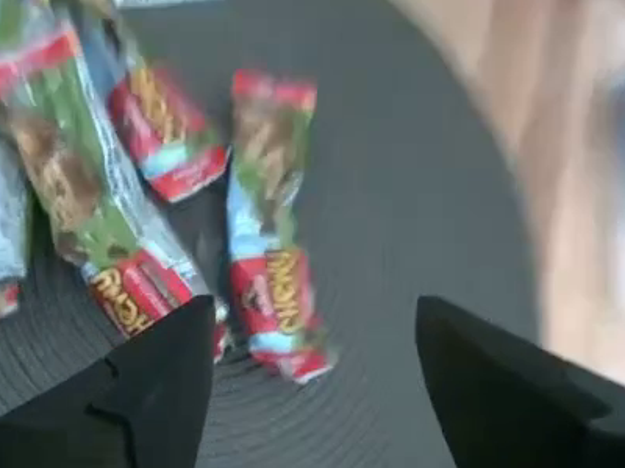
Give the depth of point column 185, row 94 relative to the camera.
8.9 in

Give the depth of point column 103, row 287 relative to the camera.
6.9 in

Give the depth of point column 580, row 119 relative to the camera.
14.0 in

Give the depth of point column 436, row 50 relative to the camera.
12.1 in

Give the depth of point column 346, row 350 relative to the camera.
9.2 in

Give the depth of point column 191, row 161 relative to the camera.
7.9 in

